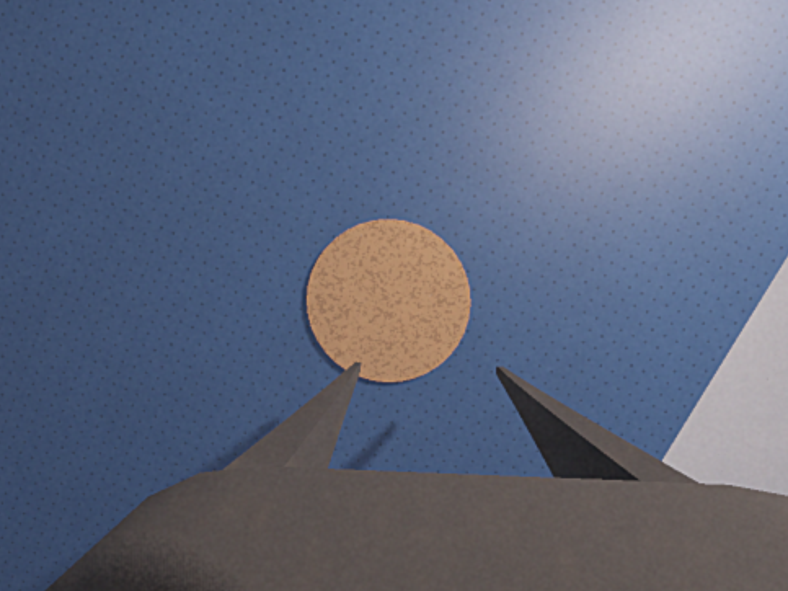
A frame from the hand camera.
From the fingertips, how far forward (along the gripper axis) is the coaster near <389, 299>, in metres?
0.044 metres.
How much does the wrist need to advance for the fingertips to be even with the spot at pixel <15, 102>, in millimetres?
49 millimetres.
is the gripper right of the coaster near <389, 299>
Yes.
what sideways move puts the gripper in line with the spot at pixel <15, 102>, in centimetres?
Left 25.1 centimetres.
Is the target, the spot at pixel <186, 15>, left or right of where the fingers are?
Left.
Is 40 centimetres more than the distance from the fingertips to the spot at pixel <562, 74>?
Yes.
